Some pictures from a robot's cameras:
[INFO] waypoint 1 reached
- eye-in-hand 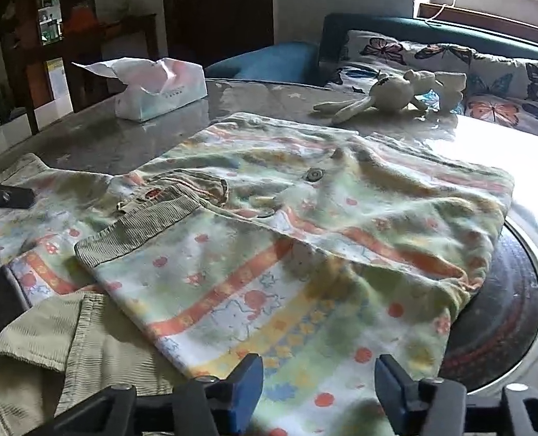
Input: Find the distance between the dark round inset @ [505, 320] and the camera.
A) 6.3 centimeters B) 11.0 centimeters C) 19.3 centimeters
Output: C
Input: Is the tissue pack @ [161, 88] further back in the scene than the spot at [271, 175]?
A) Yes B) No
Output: A
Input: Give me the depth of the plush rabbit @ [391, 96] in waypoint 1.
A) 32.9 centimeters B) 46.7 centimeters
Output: B
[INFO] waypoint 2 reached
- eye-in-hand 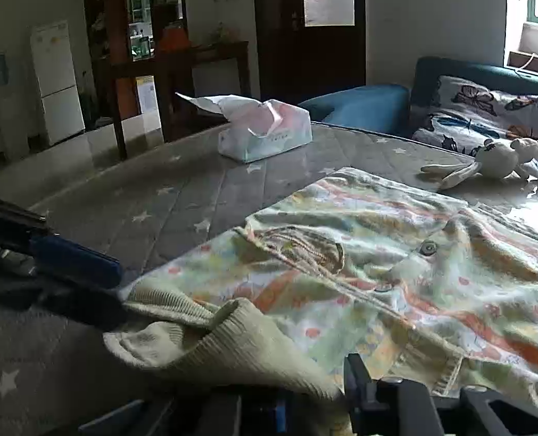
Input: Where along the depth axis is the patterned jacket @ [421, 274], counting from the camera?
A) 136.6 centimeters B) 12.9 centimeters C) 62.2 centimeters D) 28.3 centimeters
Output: D
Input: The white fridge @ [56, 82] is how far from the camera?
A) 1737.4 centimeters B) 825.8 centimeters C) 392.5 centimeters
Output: C
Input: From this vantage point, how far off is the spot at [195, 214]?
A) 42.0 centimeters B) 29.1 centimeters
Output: A
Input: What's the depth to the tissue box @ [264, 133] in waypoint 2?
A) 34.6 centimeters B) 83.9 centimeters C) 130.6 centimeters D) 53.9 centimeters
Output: D
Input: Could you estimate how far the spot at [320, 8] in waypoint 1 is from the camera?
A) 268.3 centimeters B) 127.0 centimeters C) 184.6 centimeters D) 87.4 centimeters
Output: C
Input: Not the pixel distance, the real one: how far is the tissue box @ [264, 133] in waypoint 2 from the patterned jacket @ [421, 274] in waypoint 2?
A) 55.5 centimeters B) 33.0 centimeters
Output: B
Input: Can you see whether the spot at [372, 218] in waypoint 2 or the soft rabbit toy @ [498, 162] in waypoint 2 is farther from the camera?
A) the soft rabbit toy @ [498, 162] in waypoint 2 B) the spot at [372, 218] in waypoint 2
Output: A
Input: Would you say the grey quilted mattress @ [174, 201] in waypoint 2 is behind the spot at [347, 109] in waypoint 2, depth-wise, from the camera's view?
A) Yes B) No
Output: B
